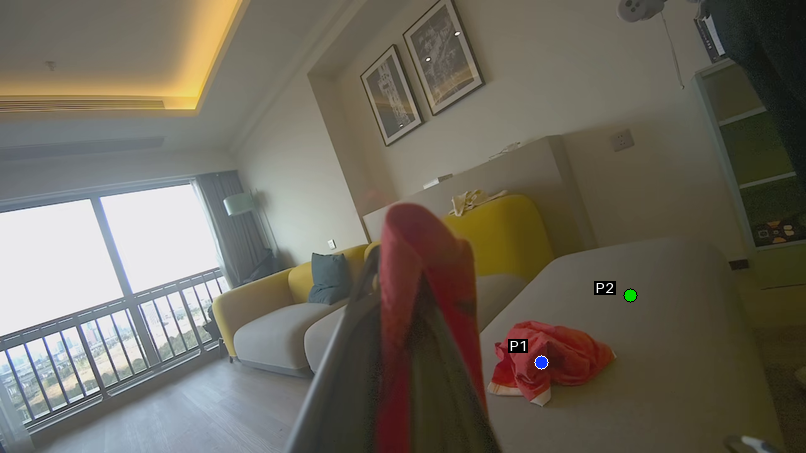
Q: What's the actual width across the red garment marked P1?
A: 12.8 centimetres
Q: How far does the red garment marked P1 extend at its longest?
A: 17.9 centimetres
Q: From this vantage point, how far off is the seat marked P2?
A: 70.9 centimetres
